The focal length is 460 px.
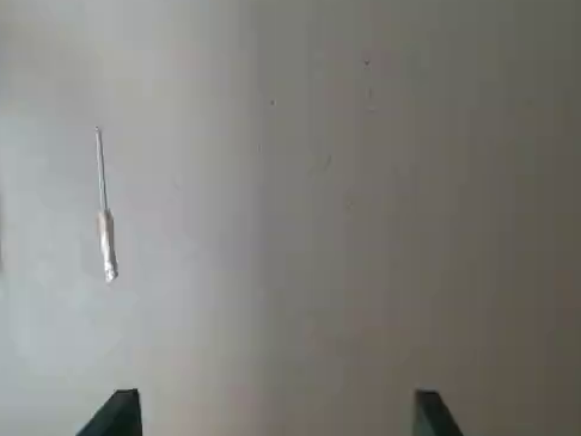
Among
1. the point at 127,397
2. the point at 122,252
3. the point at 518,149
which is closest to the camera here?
the point at 127,397

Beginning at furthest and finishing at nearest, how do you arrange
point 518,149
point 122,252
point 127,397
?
point 122,252, point 518,149, point 127,397

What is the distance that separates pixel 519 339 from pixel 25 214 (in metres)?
0.65

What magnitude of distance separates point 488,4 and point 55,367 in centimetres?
71.0

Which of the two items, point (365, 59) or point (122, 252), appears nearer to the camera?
point (365, 59)

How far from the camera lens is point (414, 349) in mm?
575

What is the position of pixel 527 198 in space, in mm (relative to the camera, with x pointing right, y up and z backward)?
(284, 23, -543)

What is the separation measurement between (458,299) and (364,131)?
0.776ft

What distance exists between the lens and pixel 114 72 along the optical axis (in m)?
0.58

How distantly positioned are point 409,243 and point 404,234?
1.2 cm

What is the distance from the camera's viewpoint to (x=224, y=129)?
570 millimetres

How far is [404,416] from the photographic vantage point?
586 mm

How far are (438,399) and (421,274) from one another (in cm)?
45.5

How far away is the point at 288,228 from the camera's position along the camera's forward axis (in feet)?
1.89

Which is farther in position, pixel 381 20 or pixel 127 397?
pixel 381 20

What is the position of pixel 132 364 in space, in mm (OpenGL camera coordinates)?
(-211, -196, -615)

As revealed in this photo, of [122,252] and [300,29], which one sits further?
[122,252]

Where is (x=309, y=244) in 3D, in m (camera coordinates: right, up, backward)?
(0.023, -0.033, -0.574)

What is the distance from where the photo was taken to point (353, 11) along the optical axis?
54.0cm

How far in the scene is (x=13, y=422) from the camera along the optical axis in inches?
25.24

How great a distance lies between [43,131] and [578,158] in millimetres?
652

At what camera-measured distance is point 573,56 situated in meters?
0.52

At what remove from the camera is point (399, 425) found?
23.14 inches
